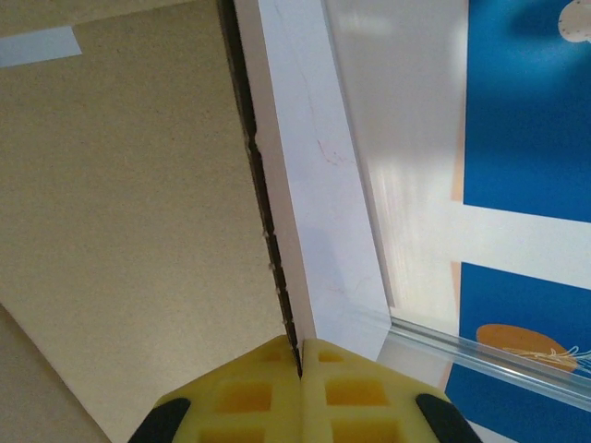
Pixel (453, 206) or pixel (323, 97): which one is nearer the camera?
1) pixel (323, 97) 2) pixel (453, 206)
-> 1) pixel (323, 97)
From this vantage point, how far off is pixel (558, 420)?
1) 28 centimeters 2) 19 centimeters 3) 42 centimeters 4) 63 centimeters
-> 4) 63 centimeters
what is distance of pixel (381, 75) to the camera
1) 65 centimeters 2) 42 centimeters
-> 2) 42 centimeters
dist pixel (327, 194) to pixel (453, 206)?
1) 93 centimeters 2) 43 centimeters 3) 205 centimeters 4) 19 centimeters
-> 4) 19 centimeters
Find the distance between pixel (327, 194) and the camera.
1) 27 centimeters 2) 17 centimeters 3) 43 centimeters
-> 3) 43 centimeters
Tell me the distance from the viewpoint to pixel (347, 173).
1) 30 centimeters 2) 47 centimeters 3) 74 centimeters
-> 2) 47 centimeters
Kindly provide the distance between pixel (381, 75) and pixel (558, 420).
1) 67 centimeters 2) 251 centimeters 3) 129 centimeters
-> 1) 67 centimeters
